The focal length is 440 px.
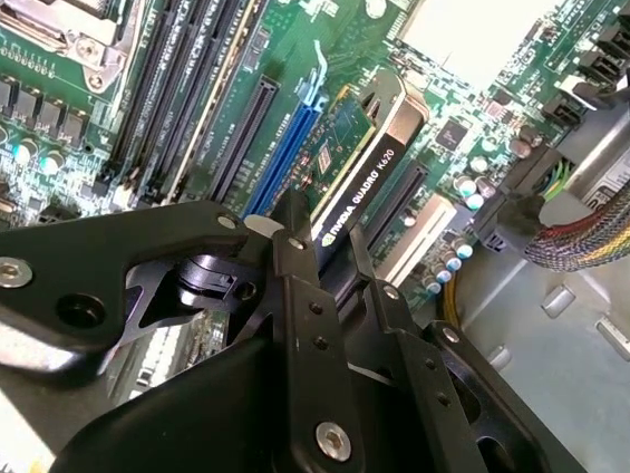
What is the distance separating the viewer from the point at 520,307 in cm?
20.6

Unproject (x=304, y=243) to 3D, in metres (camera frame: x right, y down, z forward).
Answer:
(-0.003, 0.002, 0.123)

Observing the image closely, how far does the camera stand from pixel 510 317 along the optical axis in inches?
8.23

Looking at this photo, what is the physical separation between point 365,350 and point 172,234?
0.172 feet

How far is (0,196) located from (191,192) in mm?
94

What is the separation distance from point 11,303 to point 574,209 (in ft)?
0.704

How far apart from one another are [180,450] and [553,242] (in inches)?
5.72

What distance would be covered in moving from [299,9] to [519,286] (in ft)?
0.521

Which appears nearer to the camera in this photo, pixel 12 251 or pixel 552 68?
pixel 12 251

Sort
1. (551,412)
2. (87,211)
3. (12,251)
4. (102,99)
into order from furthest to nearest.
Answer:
(87,211) → (102,99) → (551,412) → (12,251)

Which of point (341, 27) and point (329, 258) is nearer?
point (329, 258)

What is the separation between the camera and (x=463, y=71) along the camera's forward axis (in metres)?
0.194

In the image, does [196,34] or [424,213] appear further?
[424,213]

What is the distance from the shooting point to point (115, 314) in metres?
0.066

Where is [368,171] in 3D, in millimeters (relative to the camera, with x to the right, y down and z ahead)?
(16, -20, 134)

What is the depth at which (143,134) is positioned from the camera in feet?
0.658

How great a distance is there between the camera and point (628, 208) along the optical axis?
0.146m

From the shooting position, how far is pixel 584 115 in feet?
0.679

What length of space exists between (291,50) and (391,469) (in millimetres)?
168

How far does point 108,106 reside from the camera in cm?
19.5

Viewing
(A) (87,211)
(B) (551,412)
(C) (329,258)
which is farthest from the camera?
(A) (87,211)

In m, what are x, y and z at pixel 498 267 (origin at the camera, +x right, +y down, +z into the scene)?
(0.094, 0.016, 0.228)

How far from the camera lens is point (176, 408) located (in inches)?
2.50
